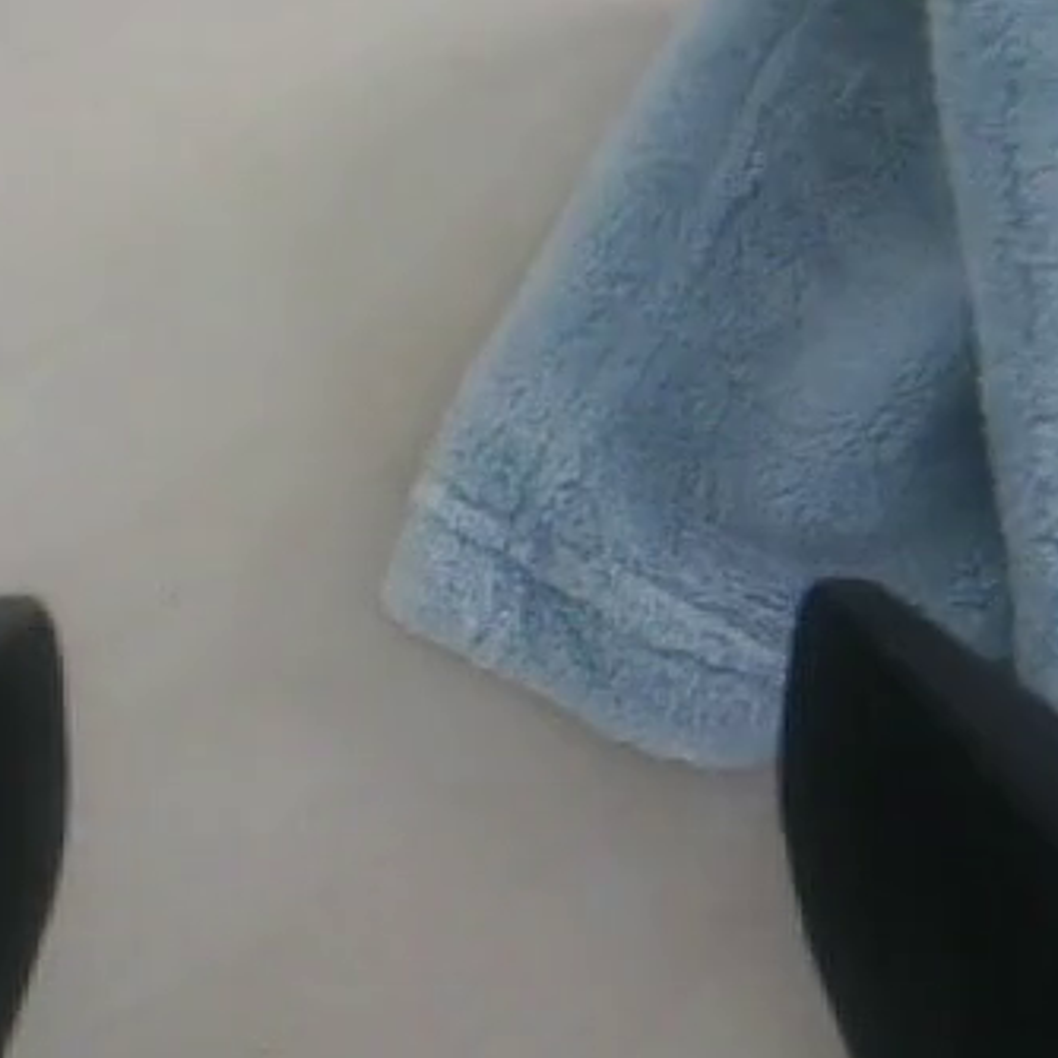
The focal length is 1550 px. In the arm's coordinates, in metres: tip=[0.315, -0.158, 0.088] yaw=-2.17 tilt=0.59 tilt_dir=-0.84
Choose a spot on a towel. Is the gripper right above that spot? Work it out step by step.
Towel: at (993, 277)
Where the gripper would land: (318, 736)
Error right in the image ≈ 0.092 m
Error up in the image ≈ 0.064 m
Image right, in the arm's axes = (cos(yaw), sin(yaw)) = (cos(-2.17), sin(-2.17)) = (-0.564, -0.826)
Image up, in the arm's axes = (-sin(yaw), cos(yaw)) = (0.826, -0.564)
Move = error right × image right + error up × image up = 0.092 × (-0.564, -0.826) + 0.064 × (0.826, -0.564) = (0.001, -0.112) m
Goal = tip + move = (0.315, -0.158) + (0.001, -0.112) = (0.316, -0.270) m
Length of the move = √(0.001² + (-0.112)²) = 0.112 m
Lined up (within 0.02 m)? 0.112 ≥ 0.02, so no
